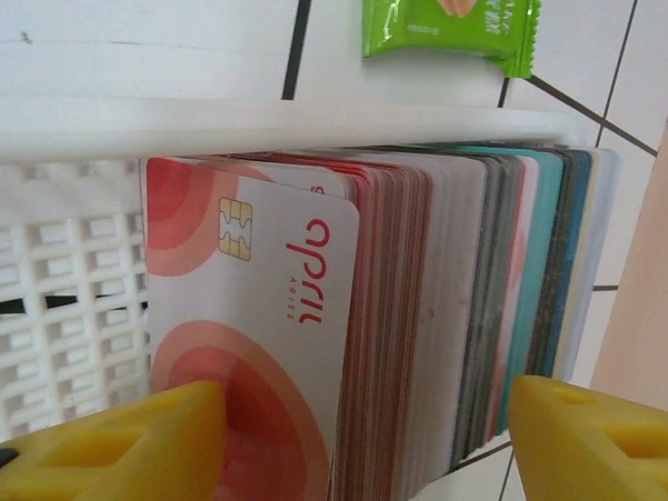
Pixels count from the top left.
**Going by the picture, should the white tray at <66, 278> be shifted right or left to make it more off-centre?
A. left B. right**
A

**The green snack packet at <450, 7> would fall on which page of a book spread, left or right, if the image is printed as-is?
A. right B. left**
A

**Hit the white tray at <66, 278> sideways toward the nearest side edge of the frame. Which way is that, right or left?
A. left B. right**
A

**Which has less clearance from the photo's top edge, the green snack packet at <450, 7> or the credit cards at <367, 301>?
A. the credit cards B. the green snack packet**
B

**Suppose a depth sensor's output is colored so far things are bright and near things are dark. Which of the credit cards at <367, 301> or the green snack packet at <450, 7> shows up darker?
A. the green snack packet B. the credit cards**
B

